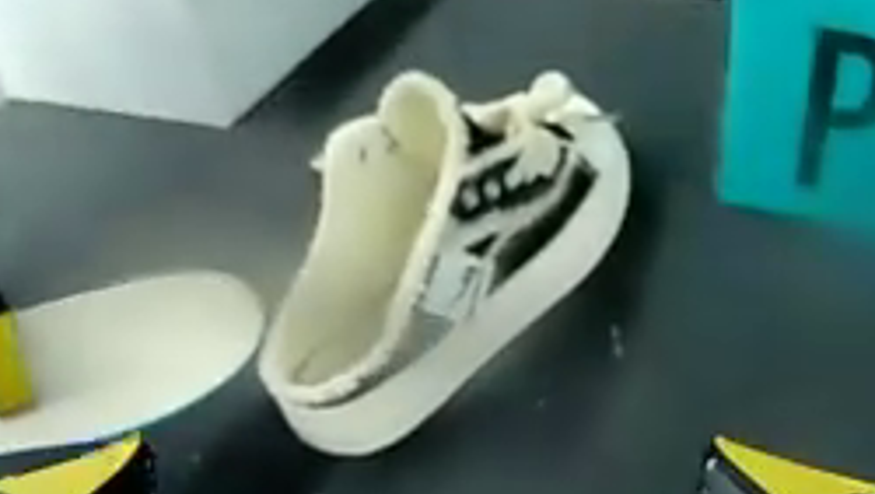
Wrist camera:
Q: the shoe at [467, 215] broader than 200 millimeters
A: no
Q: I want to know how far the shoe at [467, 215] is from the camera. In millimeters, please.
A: 341
